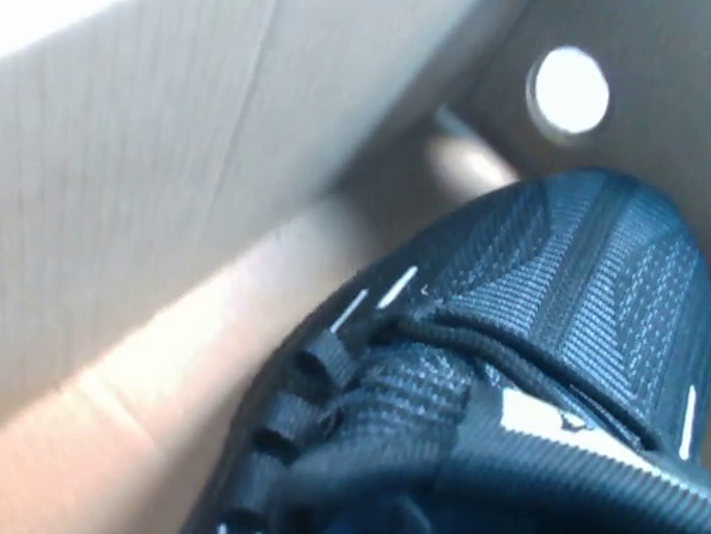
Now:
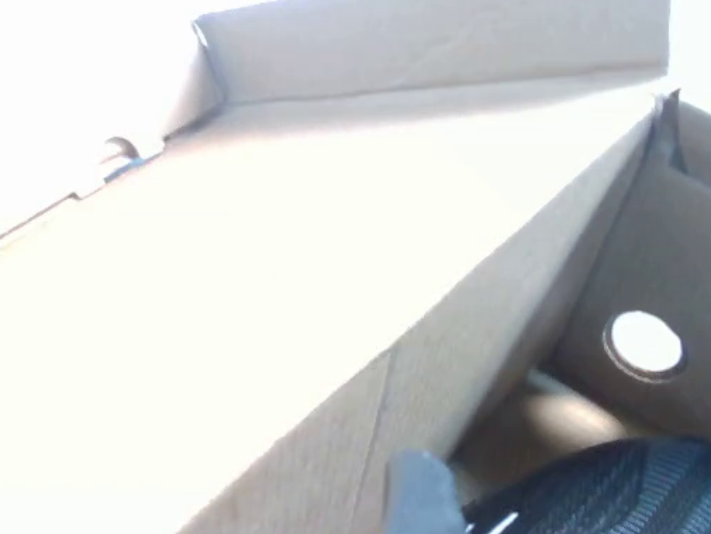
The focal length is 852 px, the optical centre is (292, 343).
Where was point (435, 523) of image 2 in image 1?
on the gripper
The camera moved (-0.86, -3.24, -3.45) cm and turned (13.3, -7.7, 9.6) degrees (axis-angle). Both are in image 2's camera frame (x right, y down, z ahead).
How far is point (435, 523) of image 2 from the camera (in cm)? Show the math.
In image 1: it moves with the camera, so can't triangulate
Depth by eye ≈ 8.9 cm
